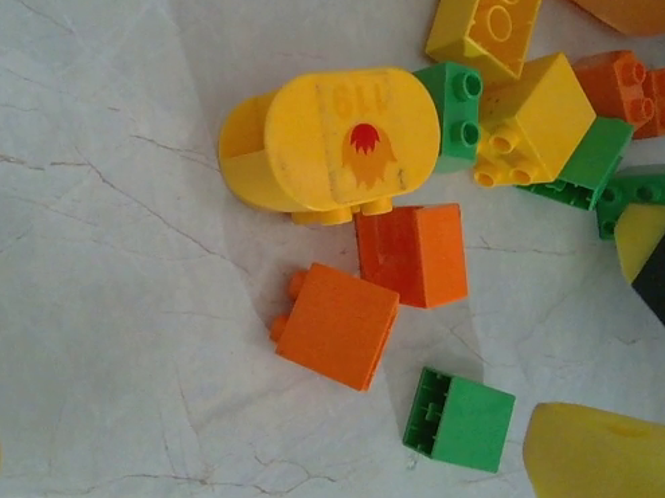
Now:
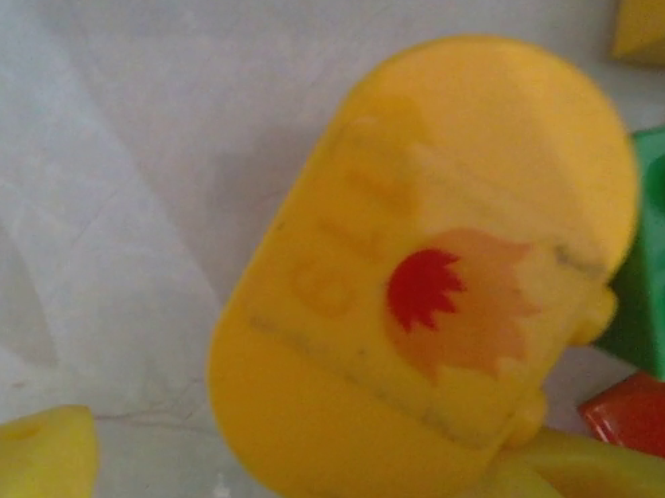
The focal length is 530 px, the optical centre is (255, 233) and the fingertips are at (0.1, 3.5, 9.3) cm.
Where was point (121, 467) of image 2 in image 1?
[166, 181]
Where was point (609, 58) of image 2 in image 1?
[421, 54]
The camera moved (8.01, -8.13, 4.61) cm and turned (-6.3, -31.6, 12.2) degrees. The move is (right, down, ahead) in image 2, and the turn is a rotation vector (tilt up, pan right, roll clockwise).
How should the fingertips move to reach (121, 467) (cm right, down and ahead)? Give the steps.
Match in image 1: (166, 181)
Lens distortion: small
Corrected for the turn = (166, 181) rotated by (6.3, 31.6, -12.2) degrees = (452, 104)
Disparity in y = 104 - 467 = -363 px
Pixels from centre = 104 - 233 = -129 px
Depth = (focal length * move down - pixels from centre * move ahead) / disparity = (530 * (-8.13) - (-129) * 4.61) / (-363) = (-4308.9 - (-594.69)) / (-363) = -3714.21 / (-363) = 10.2 cm
Right of the camera = (x - centre x) * depth / focal length = (121 - 255) * 10.2 / 530 = -2.6 cm
Down from the camera = (y - centre y) * depth / focal length = (467 - 233) * 10.2 / 530 = 4.5 cm
From the fingertips = (right, down, depth) - fingertips = (-2.6, 4.5, 10.2) - (0.1, 3.5, 9.3) = (-2.7, 1.0, 0.9) cm
Between the fingers? maybe
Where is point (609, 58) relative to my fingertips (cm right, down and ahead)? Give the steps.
Match in image 1: (421, 54)
Lens distortion: small
Corrected for the turn = (421, 54) rotated by (6.3, 31.6, -12.2) degrees = (805, -199)
Disparity in y = -199 - 58 = -257 px
Pixels from centre = -199 - 233 = -432 px
Depth = (focal length * move down - pixels from centre * move ahead) / disparity = (530 * (-8.13) - (-432) * 4.61) / (-257) = (-4308.9 - (-1991.52)) / (-257) = -2317.38 / (-257) = 9.0 cm
Right of the camera = (x - centre x) * depth / focal length = (609 - 255) * 9.0 / 530 = 6.0 cm
Down from the camera = (y - centre y) * depth / focal length = (58 - 233) * 9.0 / 530 = -3.0 cm
From the fingertips = (right, down, depth) - fingertips = (6.0, -3.0, 9.0) - (0.1, 3.5, 9.3) = (5.9, -6.5, -0.3) cm
Between the fingers? no
